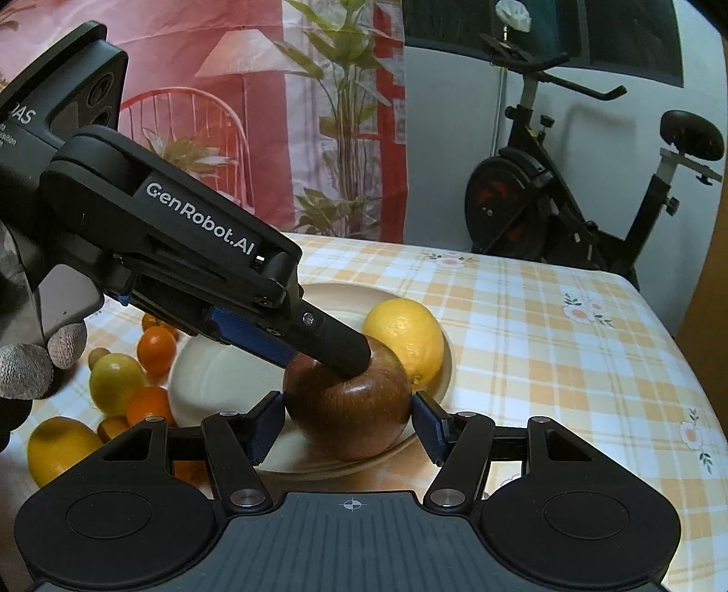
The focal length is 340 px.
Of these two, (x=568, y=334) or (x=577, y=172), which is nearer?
(x=568, y=334)

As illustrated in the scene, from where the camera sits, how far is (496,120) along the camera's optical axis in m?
1.286

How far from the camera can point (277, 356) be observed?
17.8 centimetres

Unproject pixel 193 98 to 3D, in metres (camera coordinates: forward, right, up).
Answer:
(0.585, -0.347, 0.492)

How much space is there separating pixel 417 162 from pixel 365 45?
0.688 metres

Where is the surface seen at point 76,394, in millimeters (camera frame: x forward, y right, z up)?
(221, -239, -67)

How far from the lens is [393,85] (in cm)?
81.9

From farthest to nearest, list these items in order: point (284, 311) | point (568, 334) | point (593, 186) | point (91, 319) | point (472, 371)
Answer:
point (593, 186) → point (91, 319) → point (568, 334) → point (472, 371) → point (284, 311)

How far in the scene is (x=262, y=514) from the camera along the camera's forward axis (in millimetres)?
54

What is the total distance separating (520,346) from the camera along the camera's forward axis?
0.257m

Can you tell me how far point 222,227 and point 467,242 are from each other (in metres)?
1.636

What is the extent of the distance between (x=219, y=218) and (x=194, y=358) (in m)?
0.185

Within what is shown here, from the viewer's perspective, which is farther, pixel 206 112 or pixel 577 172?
pixel 577 172

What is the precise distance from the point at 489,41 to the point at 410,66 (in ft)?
1.258

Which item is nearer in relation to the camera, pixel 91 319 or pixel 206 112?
pixel 91 319

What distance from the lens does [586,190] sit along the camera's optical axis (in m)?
1.013

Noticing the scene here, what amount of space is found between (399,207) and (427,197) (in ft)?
1.567

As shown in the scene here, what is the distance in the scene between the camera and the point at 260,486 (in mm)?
61

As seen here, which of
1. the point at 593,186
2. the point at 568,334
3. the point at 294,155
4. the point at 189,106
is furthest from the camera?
the point at 593,186

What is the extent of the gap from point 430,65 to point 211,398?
4.942 ft

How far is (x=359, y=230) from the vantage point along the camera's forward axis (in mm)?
1004

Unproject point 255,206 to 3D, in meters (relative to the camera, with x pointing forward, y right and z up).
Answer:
(0.812, -0.236, 0.282)

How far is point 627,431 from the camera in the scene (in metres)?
0.167
